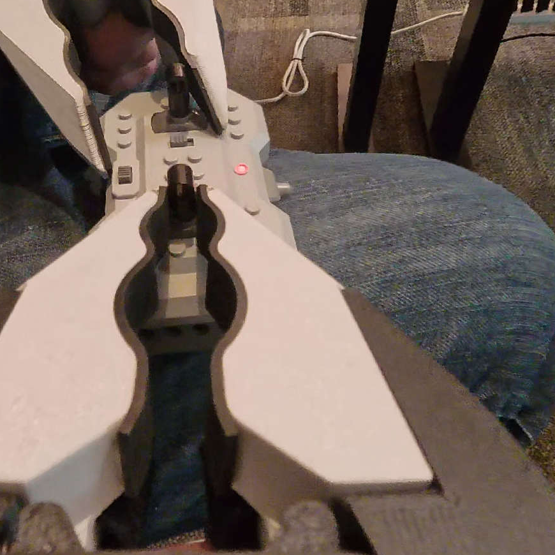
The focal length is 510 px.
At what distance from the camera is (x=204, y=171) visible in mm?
157

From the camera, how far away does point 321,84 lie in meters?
1.336

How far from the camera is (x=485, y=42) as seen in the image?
3.160ft

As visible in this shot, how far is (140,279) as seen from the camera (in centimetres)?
9.8

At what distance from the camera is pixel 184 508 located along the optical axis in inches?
6.60

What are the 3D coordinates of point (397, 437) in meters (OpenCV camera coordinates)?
(0.015, 0.021, 0.075)

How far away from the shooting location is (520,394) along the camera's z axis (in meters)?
0.227

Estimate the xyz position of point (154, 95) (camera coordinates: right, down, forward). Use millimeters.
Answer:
(-47, -68, 180)

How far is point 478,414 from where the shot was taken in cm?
8.0

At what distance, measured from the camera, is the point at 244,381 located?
0.078m

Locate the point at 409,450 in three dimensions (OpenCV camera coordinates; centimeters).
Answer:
(1.6, 2.2, 7.4)

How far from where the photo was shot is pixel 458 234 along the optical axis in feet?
0.714
